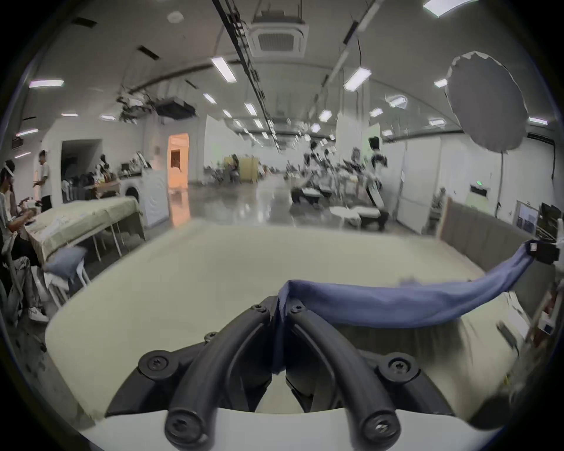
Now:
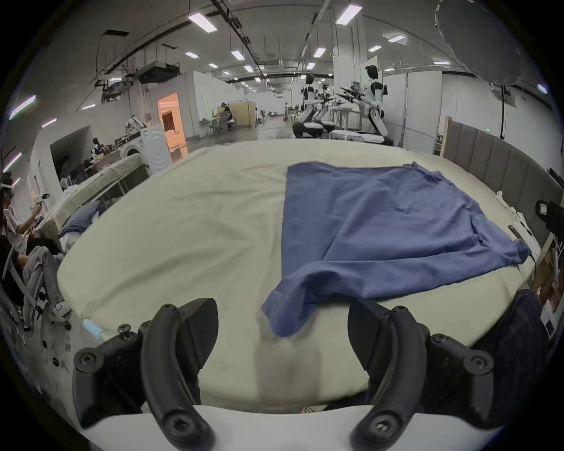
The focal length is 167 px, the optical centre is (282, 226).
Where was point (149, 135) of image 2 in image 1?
[151, 178]
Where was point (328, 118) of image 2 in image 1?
[327, 183]
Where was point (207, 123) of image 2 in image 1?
[211, 172]
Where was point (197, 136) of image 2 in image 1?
[199, 181]
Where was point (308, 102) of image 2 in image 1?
[310, 169]
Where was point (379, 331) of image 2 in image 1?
on the gripper
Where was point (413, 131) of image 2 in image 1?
[408, 201]
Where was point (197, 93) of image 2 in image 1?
[207, 139]
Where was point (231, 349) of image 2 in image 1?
out of view
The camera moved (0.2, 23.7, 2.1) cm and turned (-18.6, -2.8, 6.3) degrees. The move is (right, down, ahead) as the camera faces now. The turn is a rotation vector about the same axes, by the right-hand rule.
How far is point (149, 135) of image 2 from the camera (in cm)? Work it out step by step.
Match in image 1: (151, 178)
Lens distortion: too large to triangulate
Depth by eye ≈ 165.1 cm
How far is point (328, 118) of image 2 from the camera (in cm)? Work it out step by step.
Match in image 1: (327, 183)
Lens distortion: too large to triangulate
Depth by eye ≈ 444.3 cm
